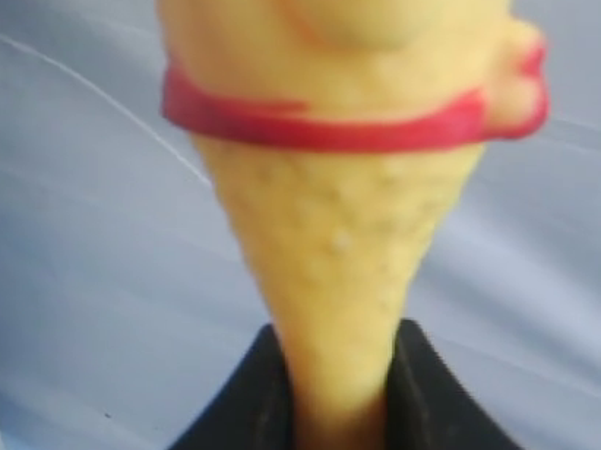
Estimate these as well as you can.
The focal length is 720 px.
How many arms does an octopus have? An octopus has eight arms.
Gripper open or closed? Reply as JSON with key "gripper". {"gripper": "closed"}
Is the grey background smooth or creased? Slightly creased
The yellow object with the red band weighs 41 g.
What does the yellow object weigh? 41 g
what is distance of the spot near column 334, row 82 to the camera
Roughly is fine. 0.07 metres
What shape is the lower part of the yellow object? A cone tapering downward
